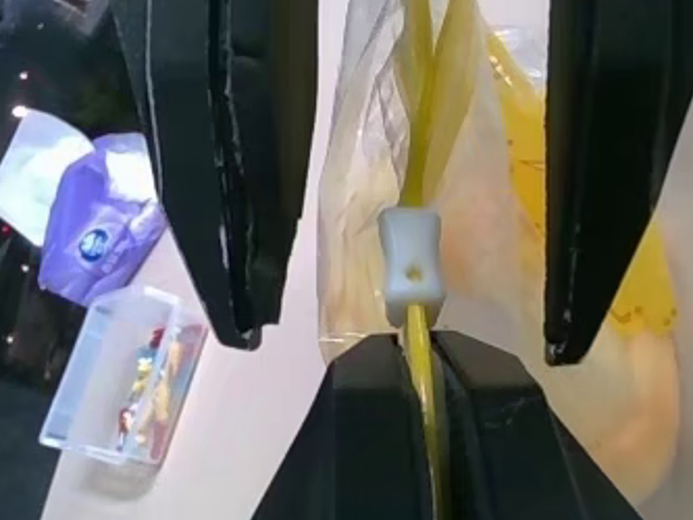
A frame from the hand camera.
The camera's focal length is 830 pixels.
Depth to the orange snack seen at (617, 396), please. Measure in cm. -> Estimated at 17.9 centimeters.
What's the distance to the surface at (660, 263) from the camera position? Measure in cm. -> Around 20.4 centimeters.
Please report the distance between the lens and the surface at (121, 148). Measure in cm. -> 59.9 centimeters or so.
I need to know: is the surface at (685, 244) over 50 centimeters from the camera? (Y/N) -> N
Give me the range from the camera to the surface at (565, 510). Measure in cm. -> Somewhere near 6.4 centimeters.
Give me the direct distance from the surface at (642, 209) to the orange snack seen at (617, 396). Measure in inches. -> Best guess: 3.9 inches.
